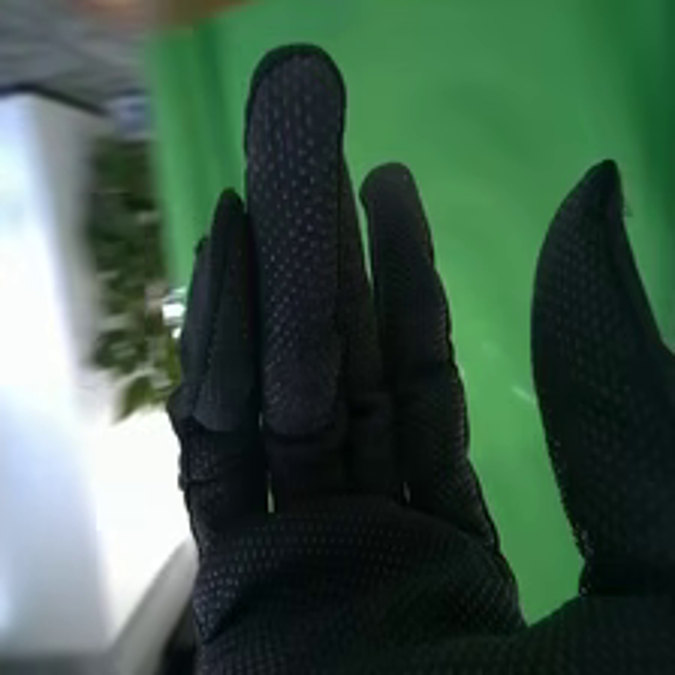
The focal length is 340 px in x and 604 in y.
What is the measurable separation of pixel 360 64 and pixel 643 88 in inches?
31.87

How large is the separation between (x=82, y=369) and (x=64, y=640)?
1216 mm

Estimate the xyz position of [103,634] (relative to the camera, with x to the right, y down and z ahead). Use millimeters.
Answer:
(-1841, 1308, 2621)

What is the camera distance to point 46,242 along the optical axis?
235.6 centimetres

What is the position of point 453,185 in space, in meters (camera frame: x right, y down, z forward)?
(0.358, -0.269, 1.082)

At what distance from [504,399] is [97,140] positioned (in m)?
3.053

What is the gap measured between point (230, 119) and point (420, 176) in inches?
26.21

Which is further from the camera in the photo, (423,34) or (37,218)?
(37,218)

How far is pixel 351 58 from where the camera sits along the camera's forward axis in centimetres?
111.1

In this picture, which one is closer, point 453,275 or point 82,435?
point 453,275

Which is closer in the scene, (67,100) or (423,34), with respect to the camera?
(423,34)

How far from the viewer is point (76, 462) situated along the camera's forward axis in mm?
2499

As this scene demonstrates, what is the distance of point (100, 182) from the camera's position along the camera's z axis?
103.18 inches

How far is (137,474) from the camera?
295.4cm

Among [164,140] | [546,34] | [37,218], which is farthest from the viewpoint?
[37,218]

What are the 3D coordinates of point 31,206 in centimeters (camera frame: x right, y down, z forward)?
(-214.0, -50.2, 233.6)

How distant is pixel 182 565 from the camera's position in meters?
3.462

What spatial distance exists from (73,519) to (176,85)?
92.27 inches

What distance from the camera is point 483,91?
1.021 metres

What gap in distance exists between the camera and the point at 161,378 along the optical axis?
2.813 meters

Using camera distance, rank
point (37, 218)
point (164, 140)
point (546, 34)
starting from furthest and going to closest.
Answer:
point (37, 218) > point (164, 140) > point (546, 34)

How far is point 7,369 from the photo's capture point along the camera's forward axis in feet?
7.988

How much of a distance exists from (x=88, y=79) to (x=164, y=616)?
2.613m
